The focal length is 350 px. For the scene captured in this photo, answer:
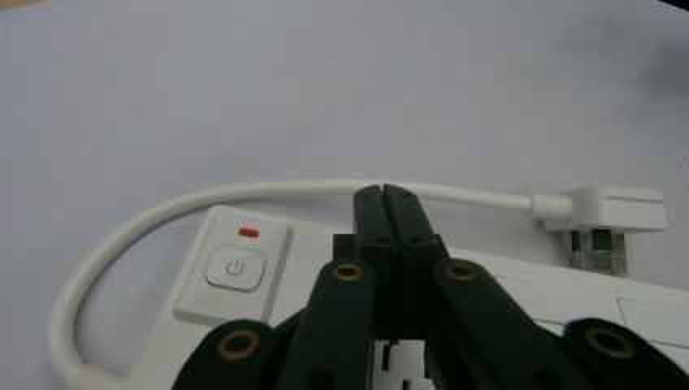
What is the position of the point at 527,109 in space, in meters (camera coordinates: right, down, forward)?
(0.115, -0.054, 0.221)

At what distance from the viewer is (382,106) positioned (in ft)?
0.69

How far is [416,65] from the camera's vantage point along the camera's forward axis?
0.24m

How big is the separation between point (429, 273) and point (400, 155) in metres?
0.12

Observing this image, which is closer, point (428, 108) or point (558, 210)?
point (558, 210)

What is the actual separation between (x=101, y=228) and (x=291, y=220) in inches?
3.34

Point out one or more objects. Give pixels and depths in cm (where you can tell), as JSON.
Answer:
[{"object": "power button", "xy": [234, 268], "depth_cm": 11.5}, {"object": "small red light", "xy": [249, 234], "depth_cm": 12.3}, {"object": "white cable", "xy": [163, 212]}]

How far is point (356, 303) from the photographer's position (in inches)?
2.37

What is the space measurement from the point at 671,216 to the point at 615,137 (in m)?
0.06

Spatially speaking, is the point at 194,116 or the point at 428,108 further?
the point at 428,108

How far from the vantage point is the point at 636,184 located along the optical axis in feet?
0.63

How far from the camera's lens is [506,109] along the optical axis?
219 millimetres

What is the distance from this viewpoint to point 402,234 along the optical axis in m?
0.08

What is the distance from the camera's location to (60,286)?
0.13m

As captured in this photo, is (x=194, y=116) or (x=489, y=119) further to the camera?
(x=489, y=119)

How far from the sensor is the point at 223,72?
0.703ft

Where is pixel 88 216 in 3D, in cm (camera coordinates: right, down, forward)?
(-11.0, 0.9, 15.0)
